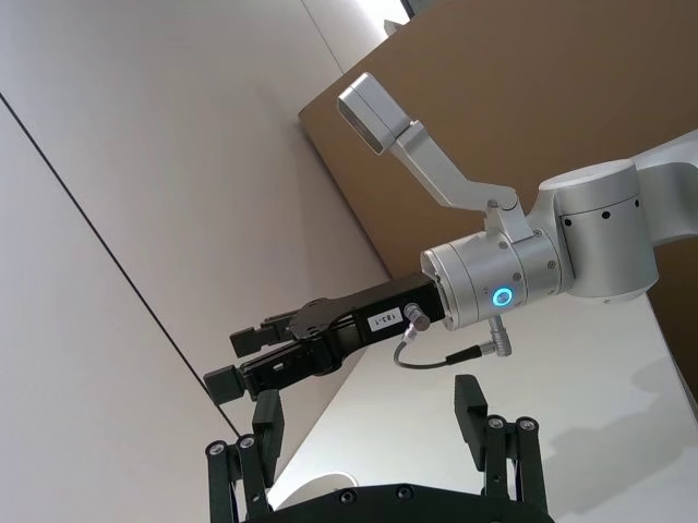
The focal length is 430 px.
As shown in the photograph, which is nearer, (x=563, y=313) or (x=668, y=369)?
(x=668, y=369)

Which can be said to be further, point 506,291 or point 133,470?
point 133,470

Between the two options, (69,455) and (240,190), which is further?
(240,190)

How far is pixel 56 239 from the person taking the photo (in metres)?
0.50

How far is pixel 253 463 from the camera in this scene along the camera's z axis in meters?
0.15

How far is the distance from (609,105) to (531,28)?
0.593ft

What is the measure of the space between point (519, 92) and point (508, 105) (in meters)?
0.03

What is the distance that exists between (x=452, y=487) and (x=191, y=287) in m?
0.43

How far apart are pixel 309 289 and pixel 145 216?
324 mm

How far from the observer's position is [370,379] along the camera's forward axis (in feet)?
2.45

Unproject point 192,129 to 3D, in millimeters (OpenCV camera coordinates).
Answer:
(-264, -211, 715)

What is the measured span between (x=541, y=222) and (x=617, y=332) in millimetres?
360

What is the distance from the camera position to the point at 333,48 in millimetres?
1221

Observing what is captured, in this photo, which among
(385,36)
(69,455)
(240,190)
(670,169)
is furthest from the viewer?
(385,36)

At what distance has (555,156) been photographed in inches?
30.30

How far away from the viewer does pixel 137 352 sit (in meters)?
0.53

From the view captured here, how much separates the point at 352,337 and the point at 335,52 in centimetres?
114.2

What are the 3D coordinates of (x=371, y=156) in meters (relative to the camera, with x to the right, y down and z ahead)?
(0.044, -0.211, 0.917)

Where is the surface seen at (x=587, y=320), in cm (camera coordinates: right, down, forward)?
(33.4, 9.3, 60.3)

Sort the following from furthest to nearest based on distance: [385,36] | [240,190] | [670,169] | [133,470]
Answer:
[385,36], [240,190], [133,470], [670,169]

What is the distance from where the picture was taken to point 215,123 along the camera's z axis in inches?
29.88

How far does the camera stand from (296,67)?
1025 mm

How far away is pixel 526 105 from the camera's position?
2.489ft
